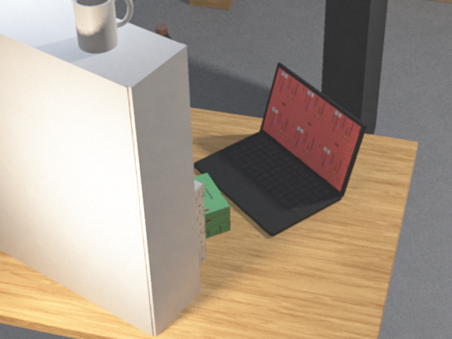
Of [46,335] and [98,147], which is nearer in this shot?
[98,147]

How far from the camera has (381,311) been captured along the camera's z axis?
2.128 metres

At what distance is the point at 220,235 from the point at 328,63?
977 mm

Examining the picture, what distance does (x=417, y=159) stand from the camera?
12.097 ft

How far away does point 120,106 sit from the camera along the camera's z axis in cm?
171.9

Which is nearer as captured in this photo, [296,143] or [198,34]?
[296,143]

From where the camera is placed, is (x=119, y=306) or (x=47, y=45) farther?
(x=119, y=306)

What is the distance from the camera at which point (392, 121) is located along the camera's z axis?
3860 millimetres

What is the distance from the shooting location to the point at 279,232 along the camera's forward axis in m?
2.308

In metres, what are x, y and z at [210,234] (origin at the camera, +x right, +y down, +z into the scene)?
(-0.036, 0.148, 2.302)

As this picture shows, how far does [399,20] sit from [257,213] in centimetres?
228.1

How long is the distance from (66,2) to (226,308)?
72.0 centimetres

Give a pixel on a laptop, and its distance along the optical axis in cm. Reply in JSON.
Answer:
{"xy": [289, 157], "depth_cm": 249.7}

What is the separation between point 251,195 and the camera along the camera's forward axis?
2.394 m

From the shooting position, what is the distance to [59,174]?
6.419ft

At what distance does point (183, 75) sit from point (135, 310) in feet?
1.772

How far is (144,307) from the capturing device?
2.045 m

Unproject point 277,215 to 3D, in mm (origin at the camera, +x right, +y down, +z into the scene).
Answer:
(119, 105, 2341)
